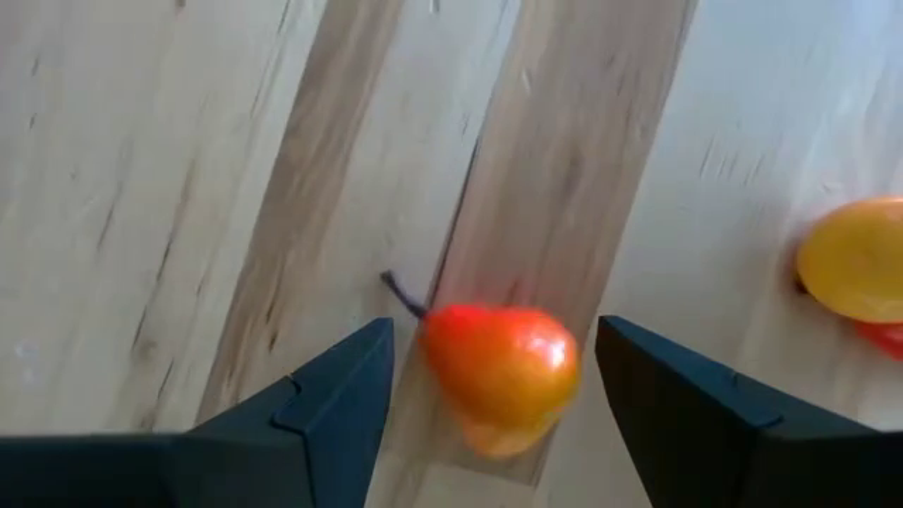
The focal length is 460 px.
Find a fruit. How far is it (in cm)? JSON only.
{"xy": [851, 247], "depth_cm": 10.8}
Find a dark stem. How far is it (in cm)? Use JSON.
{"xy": [415, 308], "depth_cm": 11.3}
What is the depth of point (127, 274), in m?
0.104
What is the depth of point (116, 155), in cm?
10.3
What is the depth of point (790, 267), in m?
0.126
